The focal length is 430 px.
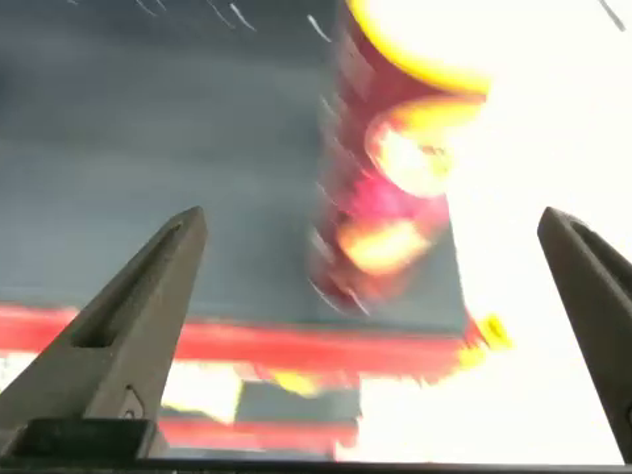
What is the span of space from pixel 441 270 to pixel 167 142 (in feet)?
0.791

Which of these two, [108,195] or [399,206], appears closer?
[399,206]

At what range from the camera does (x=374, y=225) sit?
0.696 ft

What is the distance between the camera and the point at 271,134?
14.93 inches

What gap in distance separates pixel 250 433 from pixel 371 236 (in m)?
0.530

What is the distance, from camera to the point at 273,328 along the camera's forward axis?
0.281 meters

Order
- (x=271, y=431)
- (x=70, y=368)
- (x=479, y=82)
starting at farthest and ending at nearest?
1. (x=271, y=431)
2. (x=479, y=82)
3. (x=70, y=368)

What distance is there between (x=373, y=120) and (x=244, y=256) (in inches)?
6.68

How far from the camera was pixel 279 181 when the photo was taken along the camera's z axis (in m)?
0.349

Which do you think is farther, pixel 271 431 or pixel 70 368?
pixel 271 431

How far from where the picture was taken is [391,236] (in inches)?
8.60

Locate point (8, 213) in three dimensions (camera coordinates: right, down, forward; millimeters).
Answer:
(-210, -16, 306)

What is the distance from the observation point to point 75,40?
1.376 feet

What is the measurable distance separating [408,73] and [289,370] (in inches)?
8.88

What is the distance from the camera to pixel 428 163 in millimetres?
173

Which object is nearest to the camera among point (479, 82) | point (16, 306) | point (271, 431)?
point (479, 82)

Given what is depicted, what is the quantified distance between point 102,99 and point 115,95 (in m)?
0.011

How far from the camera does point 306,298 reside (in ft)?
0.959

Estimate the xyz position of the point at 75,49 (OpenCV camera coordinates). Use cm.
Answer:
(-22.3, -17.5, 41.2)

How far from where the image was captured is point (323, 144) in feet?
1.248

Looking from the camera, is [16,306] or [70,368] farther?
[16,306]

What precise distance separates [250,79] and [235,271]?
0.213 meters

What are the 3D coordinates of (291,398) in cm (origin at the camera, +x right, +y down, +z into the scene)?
(-3.6, 24.5, 65.8)
